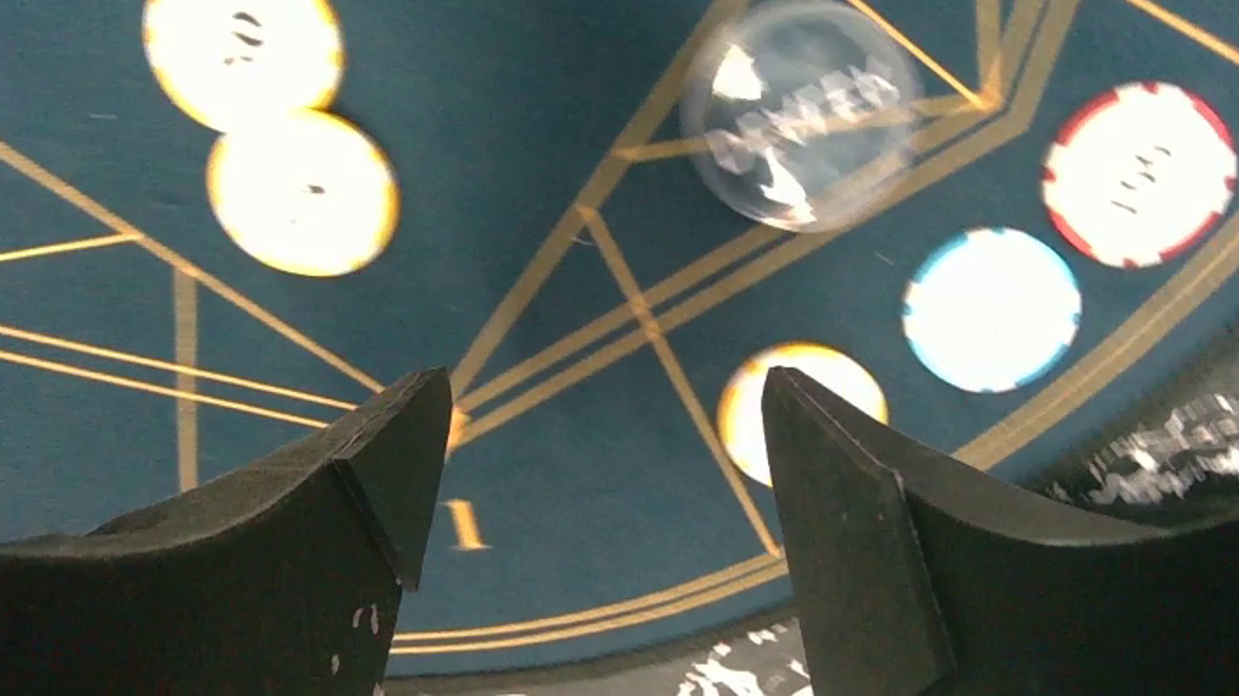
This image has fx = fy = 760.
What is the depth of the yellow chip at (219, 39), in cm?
17.9
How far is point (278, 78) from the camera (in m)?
0.172
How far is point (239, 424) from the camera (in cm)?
20.0
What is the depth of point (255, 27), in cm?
16.9
